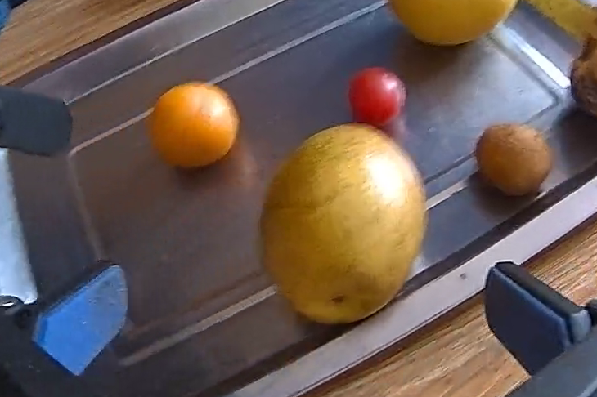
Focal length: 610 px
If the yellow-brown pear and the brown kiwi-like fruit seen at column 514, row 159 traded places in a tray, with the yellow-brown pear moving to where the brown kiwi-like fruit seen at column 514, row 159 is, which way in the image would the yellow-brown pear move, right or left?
Right
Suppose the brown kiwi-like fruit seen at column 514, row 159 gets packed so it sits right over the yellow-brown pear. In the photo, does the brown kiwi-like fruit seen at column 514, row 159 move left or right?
Left
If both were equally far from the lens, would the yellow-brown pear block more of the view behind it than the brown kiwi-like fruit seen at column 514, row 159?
Yes
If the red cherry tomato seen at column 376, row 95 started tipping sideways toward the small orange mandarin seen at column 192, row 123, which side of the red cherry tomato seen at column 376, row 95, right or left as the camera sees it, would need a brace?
Left
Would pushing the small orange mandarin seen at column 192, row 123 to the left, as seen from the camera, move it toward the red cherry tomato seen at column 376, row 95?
No
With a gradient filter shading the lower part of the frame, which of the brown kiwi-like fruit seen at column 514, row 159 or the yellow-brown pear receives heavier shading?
The yellow-brown pear
